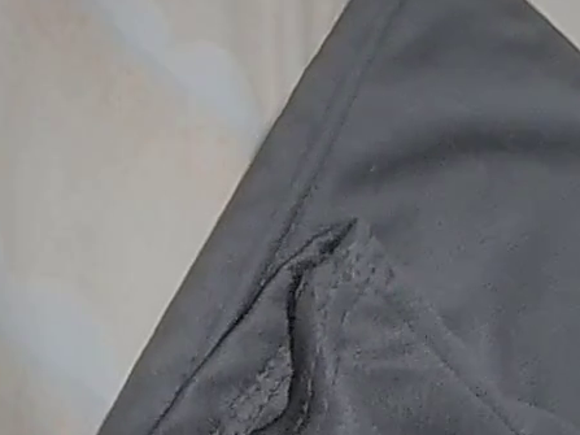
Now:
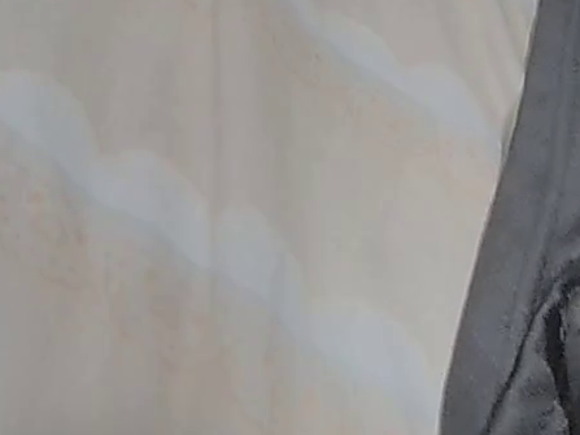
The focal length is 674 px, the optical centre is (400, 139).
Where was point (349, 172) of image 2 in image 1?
[79, 146]
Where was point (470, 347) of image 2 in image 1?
[160, 345]
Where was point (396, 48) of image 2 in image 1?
[171, 19]
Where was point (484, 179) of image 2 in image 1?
[229, 171]
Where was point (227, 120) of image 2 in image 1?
out of view
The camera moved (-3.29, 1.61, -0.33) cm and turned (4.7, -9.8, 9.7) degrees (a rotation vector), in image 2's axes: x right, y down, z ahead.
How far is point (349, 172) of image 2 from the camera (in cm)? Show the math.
Same point in image 1: (79, 146)
Lens distortion: too large to triangulate
Depth by eye ≈ 15.5 cm
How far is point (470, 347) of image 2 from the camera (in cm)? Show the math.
Same point in image 1: (160, 345)
Lens distortion: too large to triangulate
Depth by eye ≈ 13.7 cm
